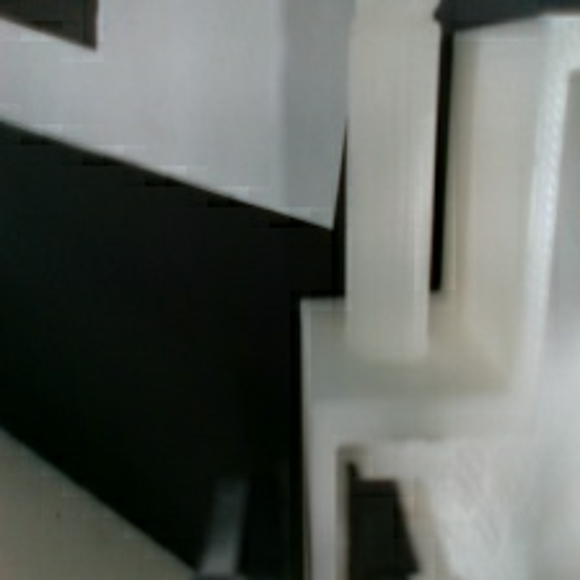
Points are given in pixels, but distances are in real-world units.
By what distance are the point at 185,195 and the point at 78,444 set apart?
0.043 metres

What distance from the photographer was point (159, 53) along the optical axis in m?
0.083

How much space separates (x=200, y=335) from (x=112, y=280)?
0.066 ft

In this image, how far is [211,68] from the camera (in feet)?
0.276

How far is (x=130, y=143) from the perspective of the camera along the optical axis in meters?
0.086

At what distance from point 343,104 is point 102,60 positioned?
0.162ft

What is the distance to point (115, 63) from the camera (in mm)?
83

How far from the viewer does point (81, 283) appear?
9.0cm

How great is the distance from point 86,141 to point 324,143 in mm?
50

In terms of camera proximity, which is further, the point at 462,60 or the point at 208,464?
the point at 208,464

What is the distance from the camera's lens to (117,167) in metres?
0.087

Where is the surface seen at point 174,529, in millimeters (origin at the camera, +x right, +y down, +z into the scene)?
(-29, 34, 101)

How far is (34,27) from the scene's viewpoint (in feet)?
0.267

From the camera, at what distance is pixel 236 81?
0.278 ft

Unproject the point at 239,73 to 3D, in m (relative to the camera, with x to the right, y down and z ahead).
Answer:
(-0.011, -0.025, 0.085)

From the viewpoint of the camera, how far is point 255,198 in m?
0.088

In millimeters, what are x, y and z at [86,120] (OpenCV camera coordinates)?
(-43, -19, 85)
